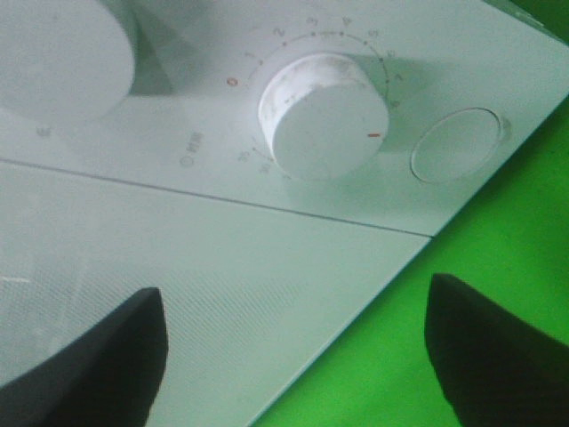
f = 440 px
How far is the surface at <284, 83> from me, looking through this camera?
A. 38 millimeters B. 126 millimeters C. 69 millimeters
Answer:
B
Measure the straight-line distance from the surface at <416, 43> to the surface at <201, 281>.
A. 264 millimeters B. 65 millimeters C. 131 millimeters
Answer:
C
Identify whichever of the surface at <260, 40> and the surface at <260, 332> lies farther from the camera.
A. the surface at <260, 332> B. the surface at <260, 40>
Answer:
A
